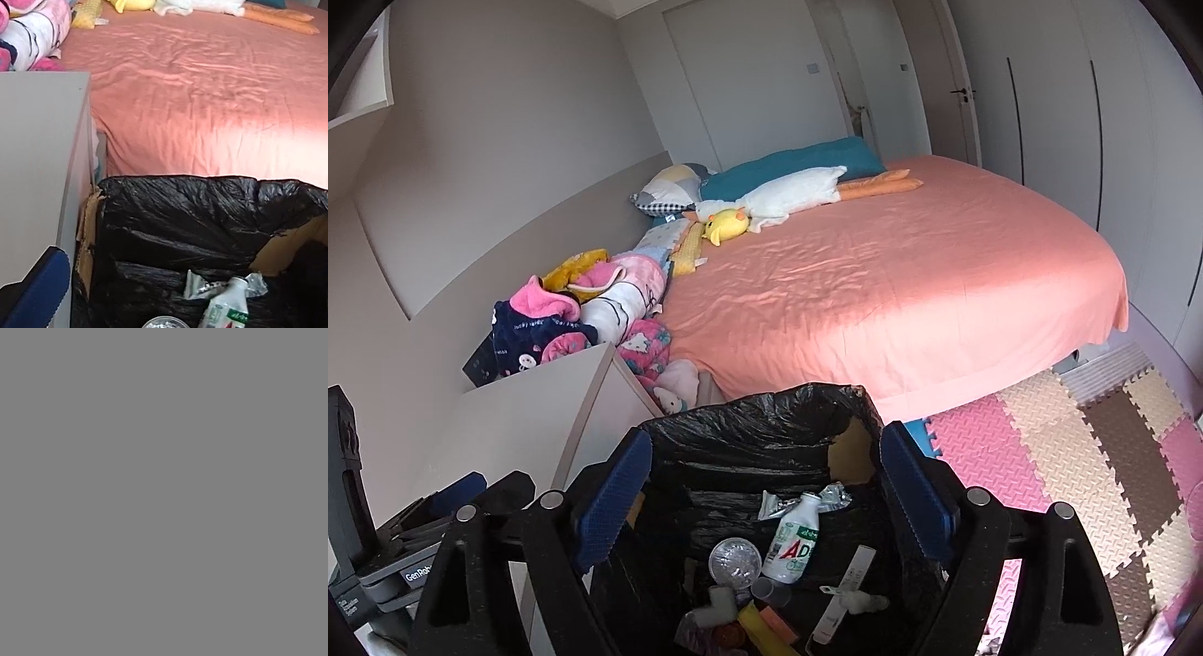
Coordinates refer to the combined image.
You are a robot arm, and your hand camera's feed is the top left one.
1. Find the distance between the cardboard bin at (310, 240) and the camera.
44.0 cm
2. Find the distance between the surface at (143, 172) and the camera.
84.2 cm
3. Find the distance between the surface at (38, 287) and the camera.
8.6 cm
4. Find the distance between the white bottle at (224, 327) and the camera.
41.7 cm
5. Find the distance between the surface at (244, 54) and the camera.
113.4 cm
